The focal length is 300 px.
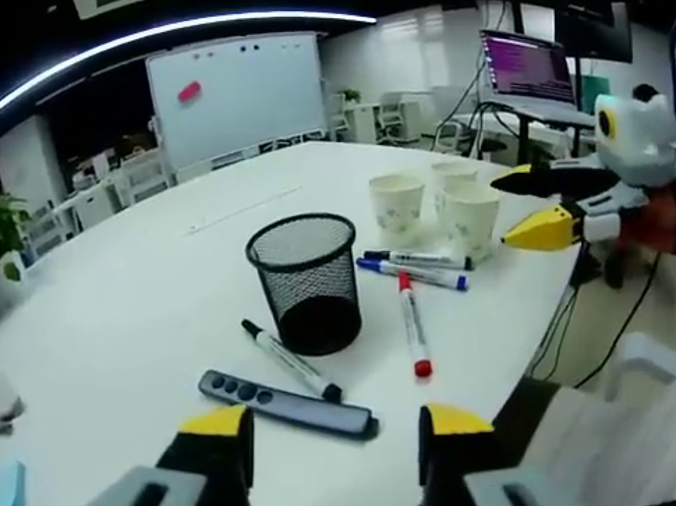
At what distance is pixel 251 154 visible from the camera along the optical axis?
1.351m

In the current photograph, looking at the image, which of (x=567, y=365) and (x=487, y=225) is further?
(x=567, y=365)

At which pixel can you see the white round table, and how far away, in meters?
[130,304], 0.354 meters

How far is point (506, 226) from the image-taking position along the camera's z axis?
401 millimetres

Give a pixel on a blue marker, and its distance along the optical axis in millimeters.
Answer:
[417, 273], 317 millimeters

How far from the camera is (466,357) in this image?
22.0 centimetres

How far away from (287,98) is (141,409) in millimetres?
1488

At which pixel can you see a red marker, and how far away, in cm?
(413, 321), 25.4 cm

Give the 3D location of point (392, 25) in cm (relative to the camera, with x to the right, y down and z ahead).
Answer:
(96.2, -403.2, 398.6)

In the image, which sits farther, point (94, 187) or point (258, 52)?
point (94, 187)

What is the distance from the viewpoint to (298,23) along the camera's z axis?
4.099m

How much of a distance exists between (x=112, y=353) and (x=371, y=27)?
5983 mm

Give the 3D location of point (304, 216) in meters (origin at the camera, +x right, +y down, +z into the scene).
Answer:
(-0.031, -0.034, 0.270)

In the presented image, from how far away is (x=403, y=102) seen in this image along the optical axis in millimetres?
4159

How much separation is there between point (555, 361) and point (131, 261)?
141.8 centimetres

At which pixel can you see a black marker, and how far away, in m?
[292,358], 0.231 m

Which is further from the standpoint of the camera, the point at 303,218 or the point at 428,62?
the point at 428,62

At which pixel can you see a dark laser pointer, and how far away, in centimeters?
(287, 400), 19.6 centimeters

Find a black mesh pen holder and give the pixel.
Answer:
(307, 279)

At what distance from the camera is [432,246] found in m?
0.379

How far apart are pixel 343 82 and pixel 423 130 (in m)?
2.075

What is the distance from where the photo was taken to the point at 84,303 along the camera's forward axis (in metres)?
0.377

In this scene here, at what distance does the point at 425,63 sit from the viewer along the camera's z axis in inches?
154.66
